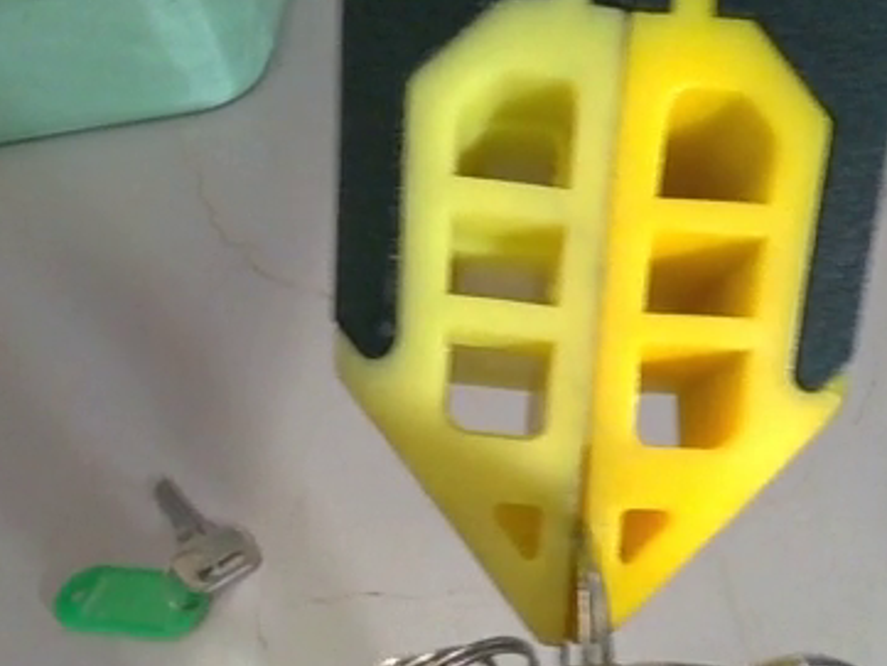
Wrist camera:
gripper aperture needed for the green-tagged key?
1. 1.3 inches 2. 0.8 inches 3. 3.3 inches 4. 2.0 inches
2
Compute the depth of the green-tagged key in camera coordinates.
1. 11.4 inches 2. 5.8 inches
1
